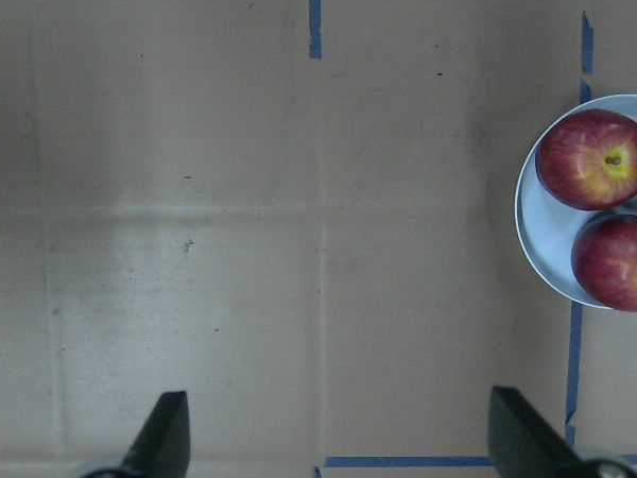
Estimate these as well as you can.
In the image, the sideways direction away from the plate at <548, 225> for the gripper is left.
Direction to move the gripper sideways, toward the apple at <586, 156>: right.
